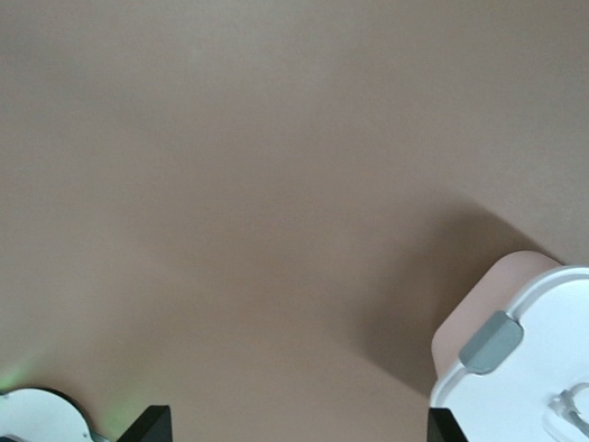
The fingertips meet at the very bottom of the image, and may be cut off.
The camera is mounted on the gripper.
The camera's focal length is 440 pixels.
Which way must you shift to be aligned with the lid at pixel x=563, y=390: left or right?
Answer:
Right.
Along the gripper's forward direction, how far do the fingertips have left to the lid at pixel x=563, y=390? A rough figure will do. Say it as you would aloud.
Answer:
Two hundred seventy millimetres.
